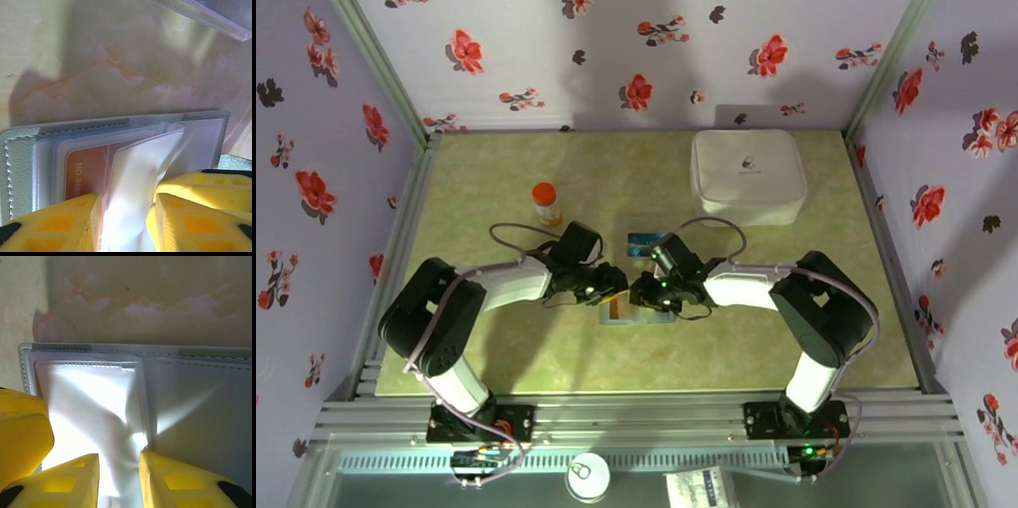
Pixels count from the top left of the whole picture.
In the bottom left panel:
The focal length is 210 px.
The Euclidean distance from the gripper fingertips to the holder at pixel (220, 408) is 0.05 m.
